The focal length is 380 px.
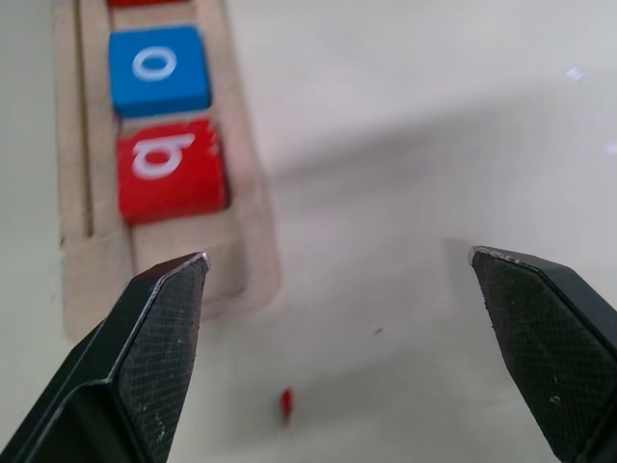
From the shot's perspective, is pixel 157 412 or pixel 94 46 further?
pixel 94 46

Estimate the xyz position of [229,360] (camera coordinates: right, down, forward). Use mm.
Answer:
(-21, 35, 105)

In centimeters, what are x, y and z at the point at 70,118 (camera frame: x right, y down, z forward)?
(-7.8, -3.8, 12.5)

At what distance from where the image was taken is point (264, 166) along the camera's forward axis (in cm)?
12.4

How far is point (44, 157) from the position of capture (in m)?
0.121

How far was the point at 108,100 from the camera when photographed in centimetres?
12.6

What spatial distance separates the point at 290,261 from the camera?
115 mm

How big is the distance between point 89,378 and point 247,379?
55 mm

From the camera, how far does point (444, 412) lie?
9.8 centimetres

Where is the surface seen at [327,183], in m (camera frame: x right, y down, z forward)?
(0.007, -0.016, 0.124)

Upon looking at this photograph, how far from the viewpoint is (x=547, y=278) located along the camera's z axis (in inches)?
2.83

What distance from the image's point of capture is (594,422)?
0.197ft

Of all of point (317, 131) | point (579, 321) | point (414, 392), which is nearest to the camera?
point (579, 321)

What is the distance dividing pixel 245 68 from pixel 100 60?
0.166 feet

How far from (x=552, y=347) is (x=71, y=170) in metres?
0.136

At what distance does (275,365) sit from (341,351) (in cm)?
1.9

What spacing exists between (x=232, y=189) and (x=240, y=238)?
0.054 feet

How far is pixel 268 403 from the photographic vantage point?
0.102 m

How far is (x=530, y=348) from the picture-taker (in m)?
0.076

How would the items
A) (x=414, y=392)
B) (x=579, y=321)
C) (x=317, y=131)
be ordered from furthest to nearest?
(x=317, y=131), (x=414, y=392), (x=579, y=321)

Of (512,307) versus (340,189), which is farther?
(340,189)

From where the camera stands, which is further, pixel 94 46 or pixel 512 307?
pixel 94 46

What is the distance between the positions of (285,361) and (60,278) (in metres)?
0.070
